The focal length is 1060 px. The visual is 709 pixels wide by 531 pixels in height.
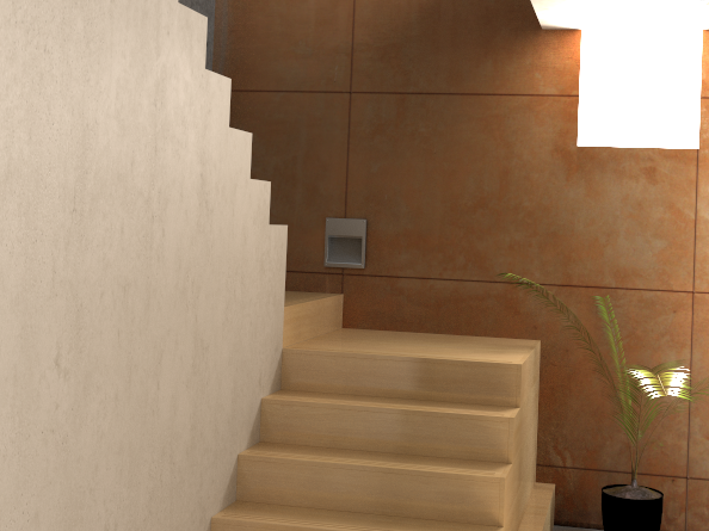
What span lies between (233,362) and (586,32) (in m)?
2.62

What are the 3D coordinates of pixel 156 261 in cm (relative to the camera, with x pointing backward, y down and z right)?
(-341, -1, -63)

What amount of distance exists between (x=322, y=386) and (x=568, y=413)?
1438 mm

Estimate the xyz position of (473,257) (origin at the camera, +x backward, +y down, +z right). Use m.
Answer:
(-5.48, -0.04, 0.62)

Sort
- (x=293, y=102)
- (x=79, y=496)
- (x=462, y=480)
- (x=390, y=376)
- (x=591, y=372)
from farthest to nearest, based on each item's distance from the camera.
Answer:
(x=293, y=102) → (x=591, y=372) → (x=390, y=376) → (x=462, y=480) → (x=79, y=496)

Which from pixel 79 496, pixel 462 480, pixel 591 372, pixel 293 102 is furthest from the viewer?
pixel 293 102

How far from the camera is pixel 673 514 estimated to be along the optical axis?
527 centimetres

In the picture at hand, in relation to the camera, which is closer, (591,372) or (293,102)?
(591,372)

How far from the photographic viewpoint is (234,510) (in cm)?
410

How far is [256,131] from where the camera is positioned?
5.76 meters

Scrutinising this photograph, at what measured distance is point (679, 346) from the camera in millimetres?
5237

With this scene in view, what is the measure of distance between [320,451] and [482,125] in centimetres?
201

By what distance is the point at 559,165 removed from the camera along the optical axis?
211 inches

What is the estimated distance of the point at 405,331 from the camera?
5.58 meters

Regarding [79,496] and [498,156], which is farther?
[498,156]

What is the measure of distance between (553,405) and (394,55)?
1995mm

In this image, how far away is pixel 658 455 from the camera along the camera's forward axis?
528 centimetres

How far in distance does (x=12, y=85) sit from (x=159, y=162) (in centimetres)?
85

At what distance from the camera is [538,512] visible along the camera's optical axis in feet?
16.0

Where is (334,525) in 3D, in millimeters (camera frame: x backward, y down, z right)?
(-3935, 943, -69)

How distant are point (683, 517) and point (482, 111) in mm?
2265

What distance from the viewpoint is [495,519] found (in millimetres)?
3986

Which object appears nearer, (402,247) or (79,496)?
(79,496)
